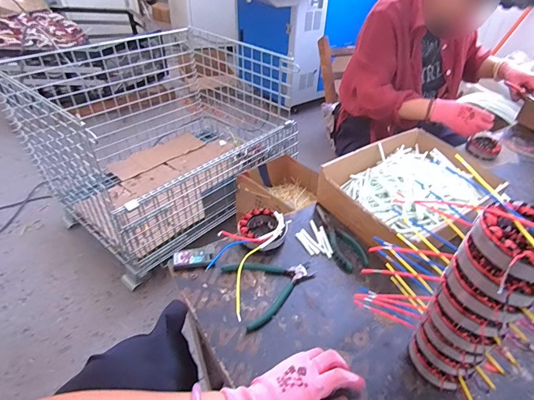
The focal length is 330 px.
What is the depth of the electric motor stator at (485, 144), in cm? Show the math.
Edge pixels: (465, 147), (501, 147)
Actual size parallel to the image plane: about 10.1 cm
Apparent size = 501 - 465 = 36 px
Depth = focal length * actual size / apparent size = 330 * 10.1 / 36 = 92.6 cm
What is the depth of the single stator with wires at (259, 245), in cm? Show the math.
Edge pixels: (285, 219), (235, 314)
Actual size parallel to the image plane: about 17.9 cm
Apparent size = sqrt((285 - 235)^2 + (314 - 219)^2) = 107 px
Depth = focal length * actual size / apparent size = 330 * 17.9 / 107 = 55.2 cm
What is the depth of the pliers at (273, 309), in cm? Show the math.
Edge pixels: (226, 272), (313, 272)
Actual size parallel to the image plane: about 14.2 cm
Apparent size = 313 - 226 = 87 px
Depth = focal length * actual size / apparent size = 330 * 14.2 / 87 = 53.9 cm
